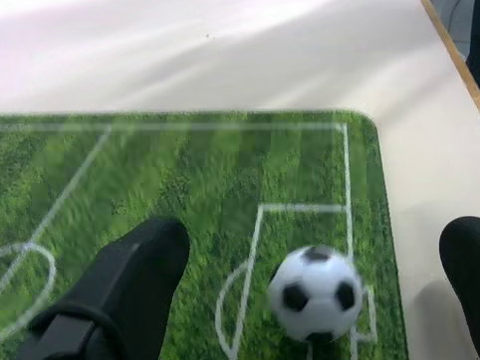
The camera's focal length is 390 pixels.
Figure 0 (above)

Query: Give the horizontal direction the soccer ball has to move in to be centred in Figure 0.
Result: Left.
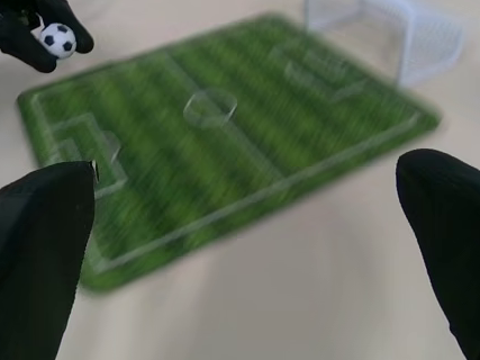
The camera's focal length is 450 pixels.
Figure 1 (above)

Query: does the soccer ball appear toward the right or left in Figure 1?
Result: Left.
